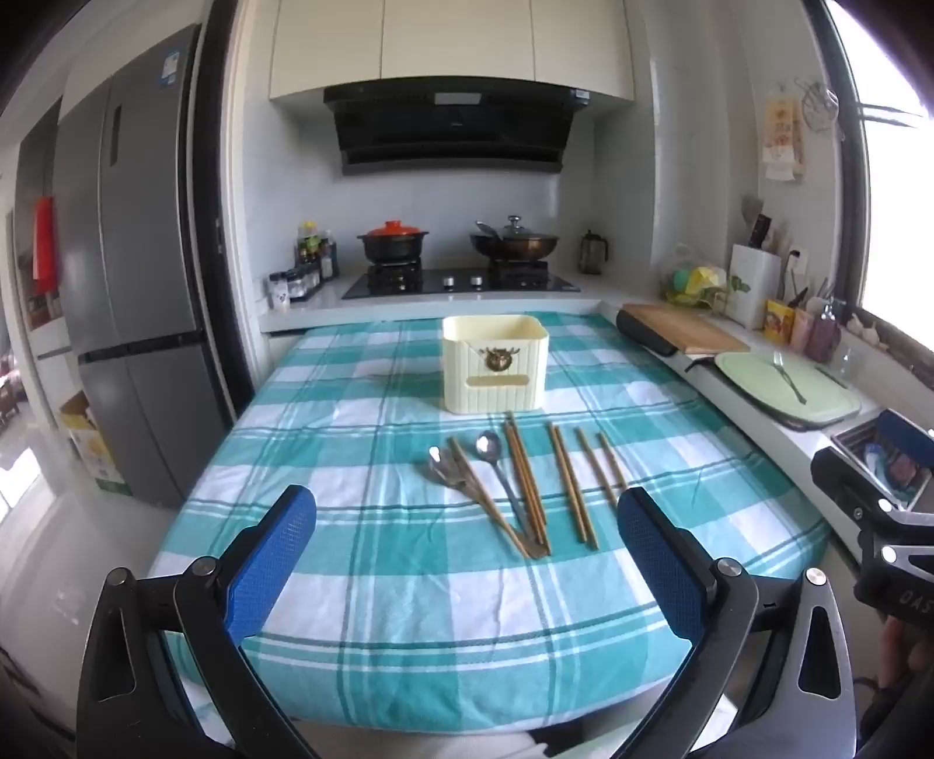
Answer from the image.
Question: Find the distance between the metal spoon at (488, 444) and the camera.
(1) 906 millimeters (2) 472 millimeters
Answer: (2)

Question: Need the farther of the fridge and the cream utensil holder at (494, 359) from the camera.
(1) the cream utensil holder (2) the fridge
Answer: (2)

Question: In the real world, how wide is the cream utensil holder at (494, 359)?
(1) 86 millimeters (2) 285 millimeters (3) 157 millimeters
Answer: (3)

